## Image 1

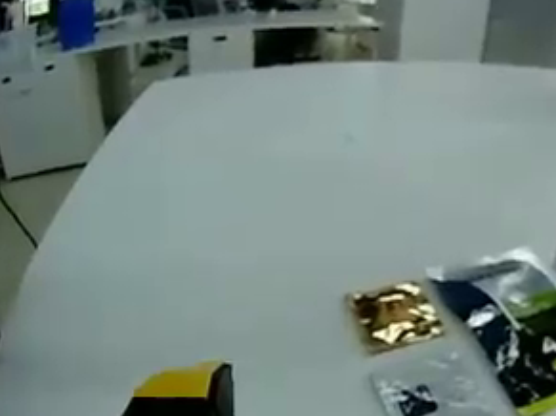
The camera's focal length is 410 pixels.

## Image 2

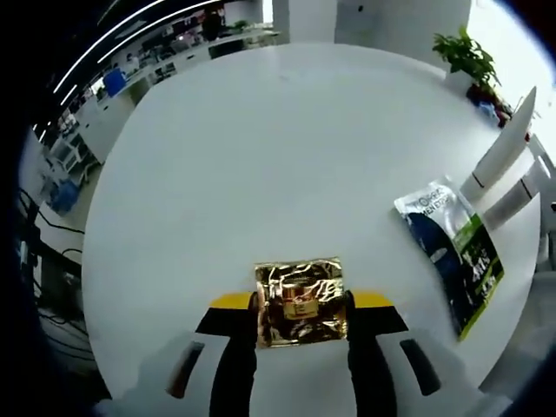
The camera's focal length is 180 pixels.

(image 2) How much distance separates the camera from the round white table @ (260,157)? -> 18.7 cm
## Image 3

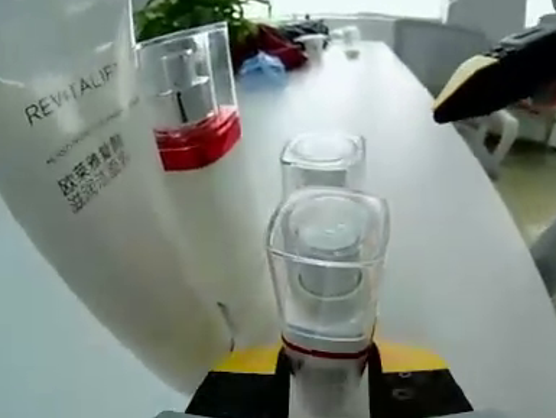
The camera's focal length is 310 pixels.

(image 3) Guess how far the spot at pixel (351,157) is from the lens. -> 9.0 cm
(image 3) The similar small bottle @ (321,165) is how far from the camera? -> 9.0 cm
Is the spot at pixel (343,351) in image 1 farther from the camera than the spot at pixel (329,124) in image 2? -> yes
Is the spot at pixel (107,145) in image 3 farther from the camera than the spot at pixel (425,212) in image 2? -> no
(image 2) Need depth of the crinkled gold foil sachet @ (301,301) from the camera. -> 11.3 cm
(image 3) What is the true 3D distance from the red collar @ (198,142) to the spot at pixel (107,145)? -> 4.2 cm
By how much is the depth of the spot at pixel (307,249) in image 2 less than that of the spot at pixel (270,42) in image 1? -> 304.1 cm
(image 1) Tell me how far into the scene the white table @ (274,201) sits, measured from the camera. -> 46.6 cm
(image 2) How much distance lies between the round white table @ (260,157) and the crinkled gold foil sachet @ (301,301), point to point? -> 14.5 cm
